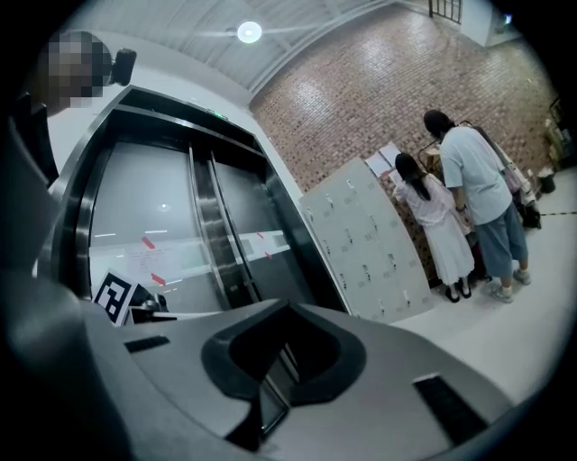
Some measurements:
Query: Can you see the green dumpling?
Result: No.
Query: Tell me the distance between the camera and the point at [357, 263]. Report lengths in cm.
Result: 137
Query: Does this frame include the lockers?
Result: Yes.
